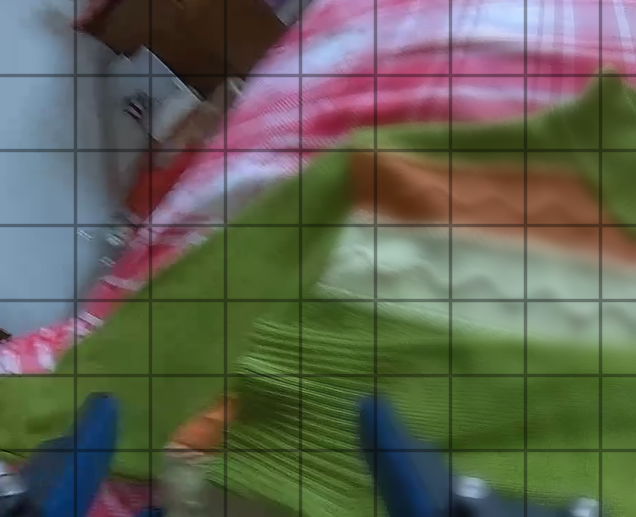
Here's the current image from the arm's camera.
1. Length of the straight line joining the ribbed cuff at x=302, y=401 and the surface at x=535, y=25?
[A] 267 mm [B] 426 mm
[A]
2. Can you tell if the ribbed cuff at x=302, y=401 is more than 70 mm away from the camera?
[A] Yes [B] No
[A]
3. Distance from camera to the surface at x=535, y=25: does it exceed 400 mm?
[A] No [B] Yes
[A]
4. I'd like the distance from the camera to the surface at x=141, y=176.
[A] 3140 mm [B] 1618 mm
[B]
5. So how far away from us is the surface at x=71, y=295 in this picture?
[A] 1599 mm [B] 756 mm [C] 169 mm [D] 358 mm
[A]
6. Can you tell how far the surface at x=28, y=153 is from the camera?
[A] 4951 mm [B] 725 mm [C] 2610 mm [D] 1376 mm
[D]
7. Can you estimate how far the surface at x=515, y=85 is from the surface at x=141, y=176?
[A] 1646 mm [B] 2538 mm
[A]
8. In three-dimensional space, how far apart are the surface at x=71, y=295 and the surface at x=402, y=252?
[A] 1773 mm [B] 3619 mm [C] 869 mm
[A]
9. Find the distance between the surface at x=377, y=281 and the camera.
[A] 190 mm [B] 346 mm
[A]
